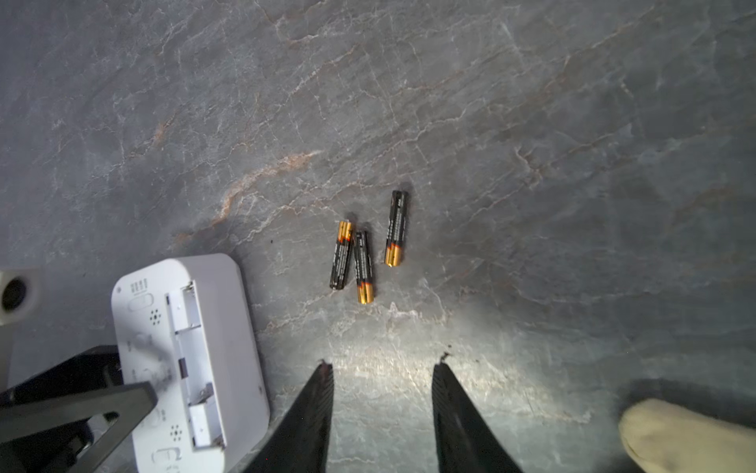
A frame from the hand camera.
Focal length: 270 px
* **the black-and-gold battery at [342, 250] lateral displacement relative to the gripper:** left by 0.026m
* **forward gap from the jaw tips along the gripper's pointing direction to the black-and-gold battery at [342, 250]:** 0.087m
